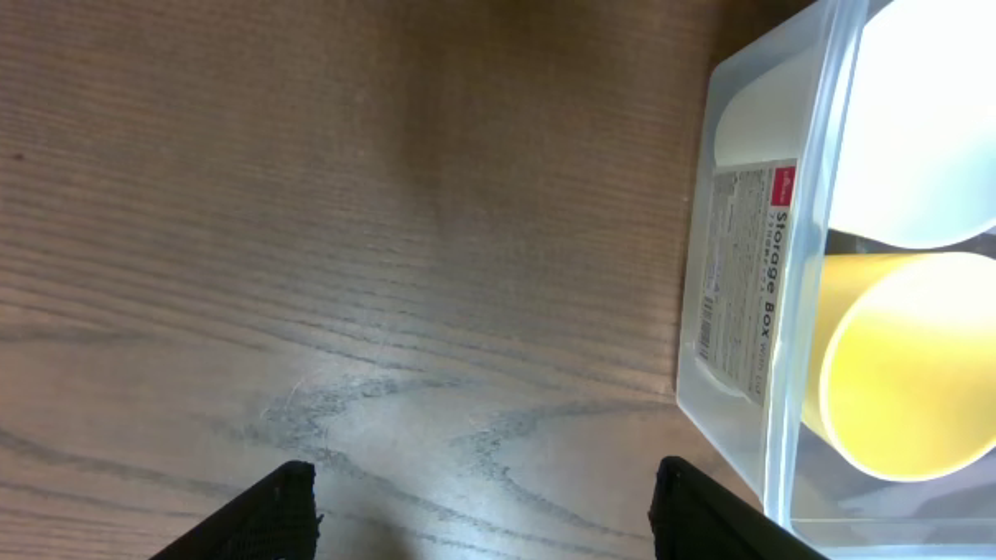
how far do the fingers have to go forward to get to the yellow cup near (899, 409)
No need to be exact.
Still 0.09 meters.
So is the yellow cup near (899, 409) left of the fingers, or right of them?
Right.
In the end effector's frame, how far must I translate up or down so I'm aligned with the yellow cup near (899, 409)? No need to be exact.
It's 0.05 meters down.
